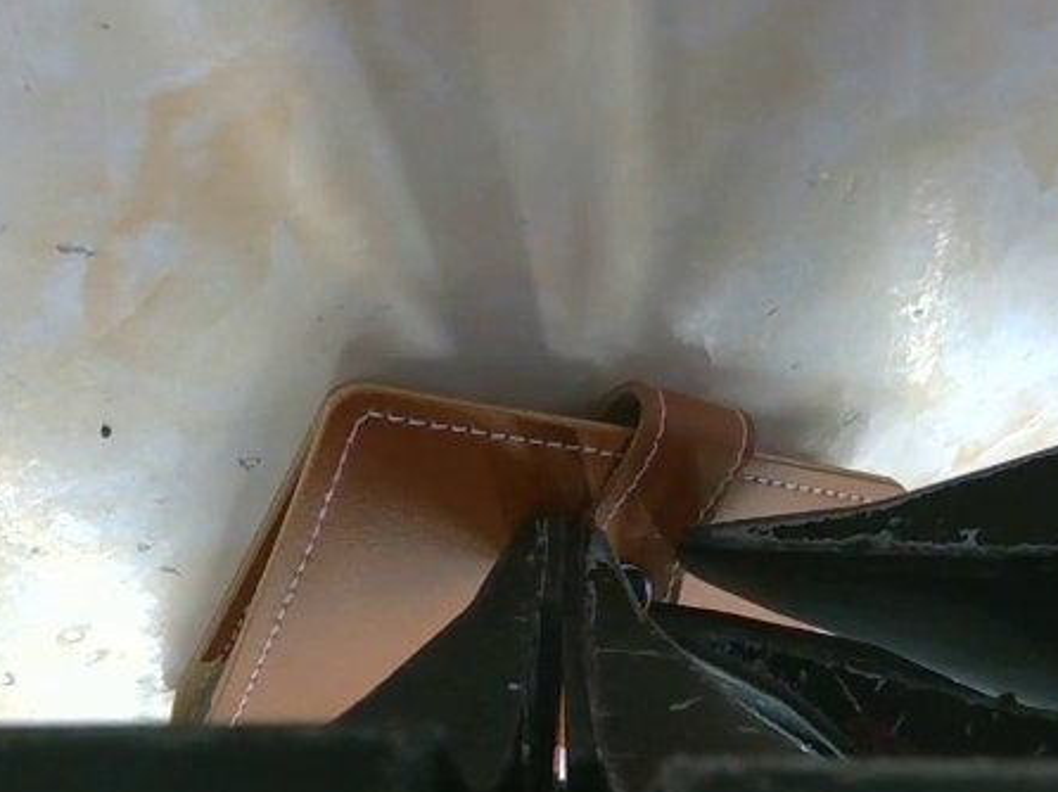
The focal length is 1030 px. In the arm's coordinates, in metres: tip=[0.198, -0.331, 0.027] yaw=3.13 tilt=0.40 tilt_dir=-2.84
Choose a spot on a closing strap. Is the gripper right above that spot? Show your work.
Closing strap: at (691, 435)
Going straight down, the gripper lands at: (515, 474)
Offset right in the picture ~ 0.023 m
Offset up in the picture ~ 0.013 m
Picture right, in the arm's axes = (cos(yaw), sin(yaw)) = (cos(3.13), sin(3.13)) = (-1.000, 0.012)
Picture up, in the arm's axes = (-sin(yaw), cos(yaw)) = (-0.012, -1.000)
Move = offset right * picture right + offset up * picture up = 0.023 * (-1.000, 0.012) + 0.013 * (-0.012, -1.000) = (-0.023, -0.013) m
New position = tip + move = (0.198, -0.331) + (-0.023, -0.013) = (0.175, -0.344) m
Distance to move = sqrt((-0.023)**2 + (-0.013)**2) = 0.026 m
Lined up (within 0.02 m)? 0.026 >= 0.02, so no
